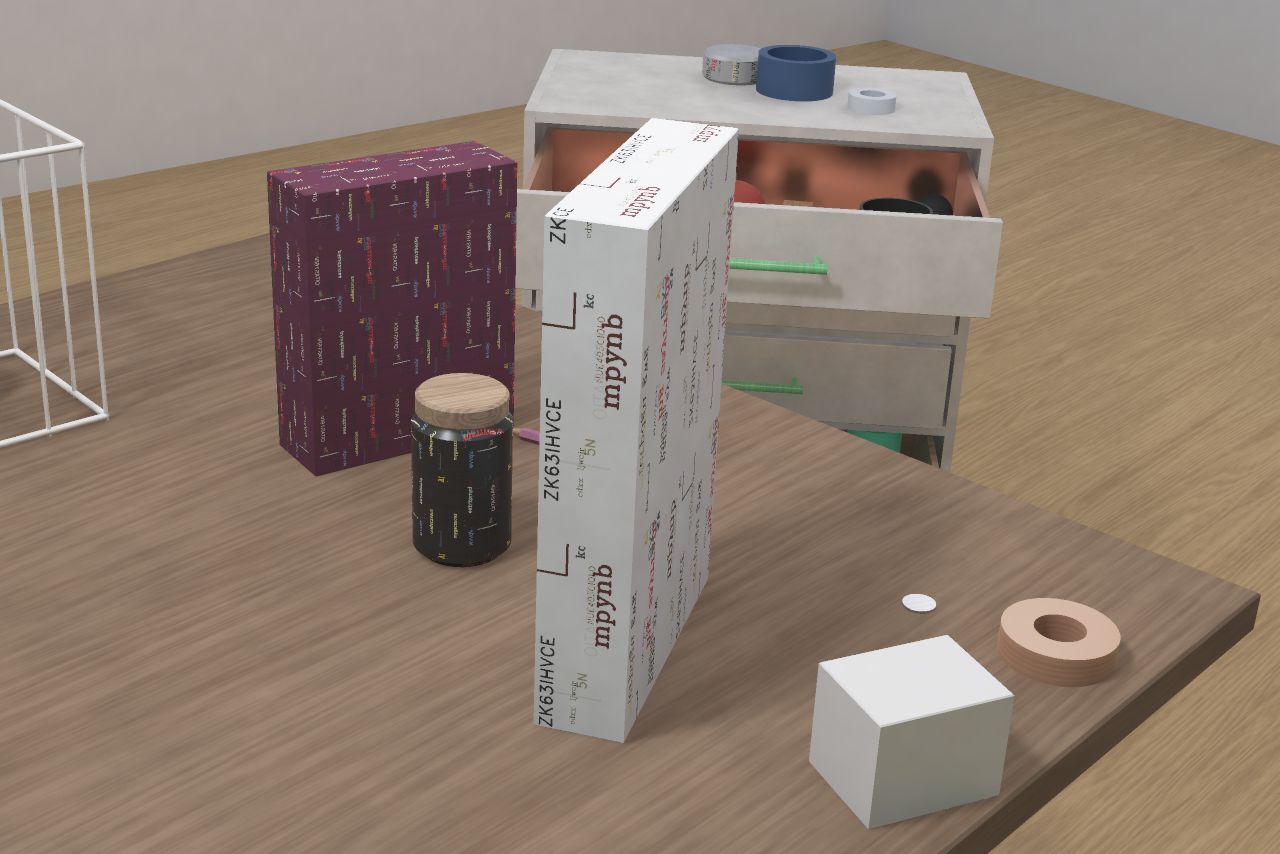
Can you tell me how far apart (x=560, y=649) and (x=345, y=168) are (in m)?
0.42

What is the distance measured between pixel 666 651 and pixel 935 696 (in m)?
0.19

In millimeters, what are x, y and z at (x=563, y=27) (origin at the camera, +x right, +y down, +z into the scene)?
(-197, -1027, 4591)

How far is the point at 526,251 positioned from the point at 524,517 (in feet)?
2.46

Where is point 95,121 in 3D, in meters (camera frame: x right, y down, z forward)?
(-1.165, -0.654, 3.823)

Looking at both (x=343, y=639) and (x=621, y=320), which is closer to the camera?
(x=621, y=320)

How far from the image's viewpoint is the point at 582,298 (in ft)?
2.90

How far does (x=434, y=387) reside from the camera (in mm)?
1134

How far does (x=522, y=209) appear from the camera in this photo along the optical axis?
75.04 inches

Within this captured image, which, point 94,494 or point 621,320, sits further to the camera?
point 94,494

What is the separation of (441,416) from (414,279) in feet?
0.57

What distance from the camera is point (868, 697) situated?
923 millimetres

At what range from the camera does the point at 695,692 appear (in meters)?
1.04

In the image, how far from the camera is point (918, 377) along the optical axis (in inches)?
88.02

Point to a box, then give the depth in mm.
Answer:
[629, 418], 904 mm

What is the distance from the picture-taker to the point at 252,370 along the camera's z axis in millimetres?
1425

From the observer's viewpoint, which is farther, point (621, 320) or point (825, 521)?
point (825, 521)

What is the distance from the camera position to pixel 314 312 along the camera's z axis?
1.21 m
